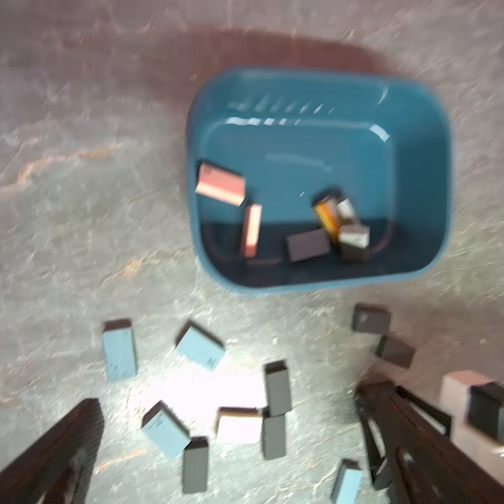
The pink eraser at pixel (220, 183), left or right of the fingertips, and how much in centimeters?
1.7cm to the left.
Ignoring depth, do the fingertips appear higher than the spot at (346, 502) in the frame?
Yes.
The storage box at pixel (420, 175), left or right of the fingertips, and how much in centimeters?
18.7cm to the right.
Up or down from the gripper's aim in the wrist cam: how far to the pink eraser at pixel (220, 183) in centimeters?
2.1cm up.
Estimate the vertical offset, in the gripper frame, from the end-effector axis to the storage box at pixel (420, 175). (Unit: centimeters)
2.1cm up.
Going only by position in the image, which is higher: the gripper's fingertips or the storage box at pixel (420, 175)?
The storage box at pixel (420, 175).
